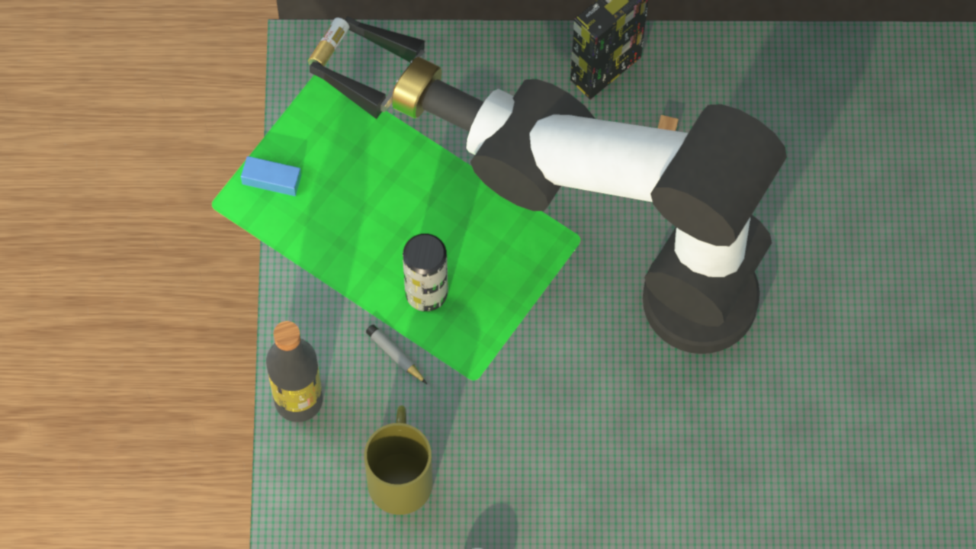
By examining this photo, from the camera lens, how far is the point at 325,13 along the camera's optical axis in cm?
396.1

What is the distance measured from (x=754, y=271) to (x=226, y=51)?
126.9 centimetres

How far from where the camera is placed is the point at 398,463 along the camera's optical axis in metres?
3.414

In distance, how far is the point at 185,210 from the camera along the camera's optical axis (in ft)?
13.957

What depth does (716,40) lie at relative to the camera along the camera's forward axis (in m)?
3.629

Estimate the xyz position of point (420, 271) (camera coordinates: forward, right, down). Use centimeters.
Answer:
(336.8, -8.1, -0.4)

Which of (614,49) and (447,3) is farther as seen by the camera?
(447,3)

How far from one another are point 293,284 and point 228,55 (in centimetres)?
93.0

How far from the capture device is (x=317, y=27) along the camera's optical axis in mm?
3634

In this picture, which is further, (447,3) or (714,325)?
(447,3)

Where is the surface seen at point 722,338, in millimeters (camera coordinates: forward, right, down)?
(3442, 286, 78)

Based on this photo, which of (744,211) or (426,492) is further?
(426,492)

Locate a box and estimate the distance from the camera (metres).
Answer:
(271, 176), 3.529 metres

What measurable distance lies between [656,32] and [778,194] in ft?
0.889

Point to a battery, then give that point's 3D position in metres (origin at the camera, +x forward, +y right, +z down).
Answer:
(329,42), at (3.440, -0.193, -0.283)

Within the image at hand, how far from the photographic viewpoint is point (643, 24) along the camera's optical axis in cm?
352.6

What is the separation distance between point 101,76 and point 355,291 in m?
0.994

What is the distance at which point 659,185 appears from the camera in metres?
3.110

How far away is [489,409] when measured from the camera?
11.300 ft
